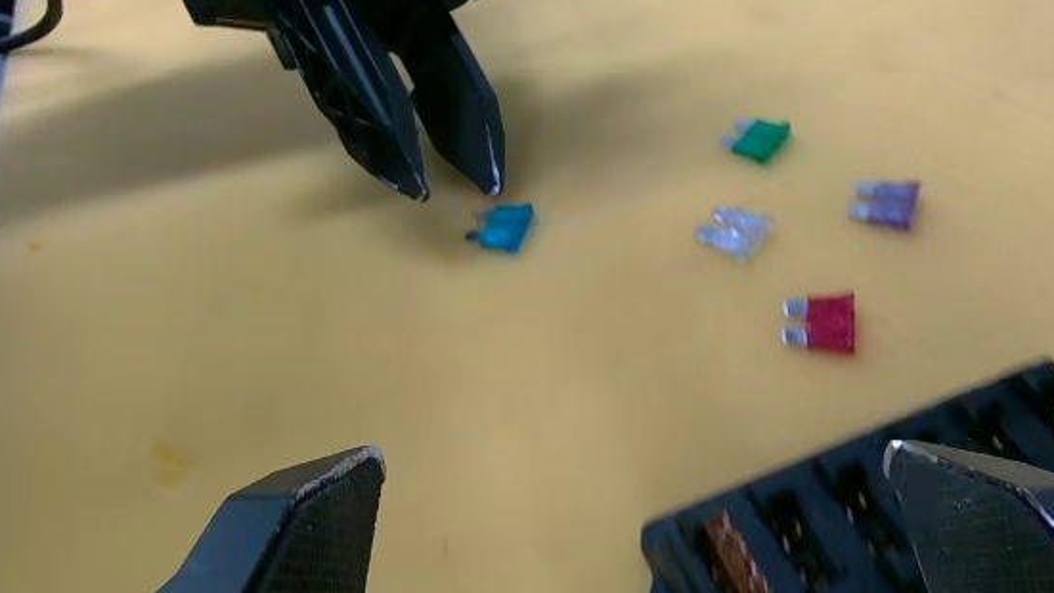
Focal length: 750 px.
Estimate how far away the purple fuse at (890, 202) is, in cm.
22.5
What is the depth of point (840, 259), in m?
0.223
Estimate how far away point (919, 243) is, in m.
0.224
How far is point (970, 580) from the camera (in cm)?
8.6
